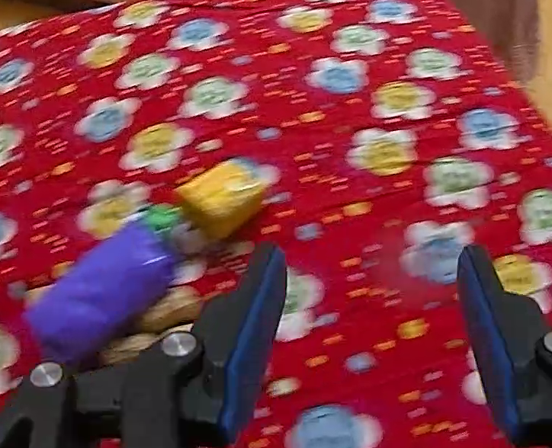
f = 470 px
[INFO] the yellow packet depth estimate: 22.2cm
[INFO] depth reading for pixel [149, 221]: 23.0cm
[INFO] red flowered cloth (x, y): [231, 120]
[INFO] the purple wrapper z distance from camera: 19.8cm
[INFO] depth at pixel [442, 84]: 30.3cm
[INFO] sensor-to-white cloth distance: not visible
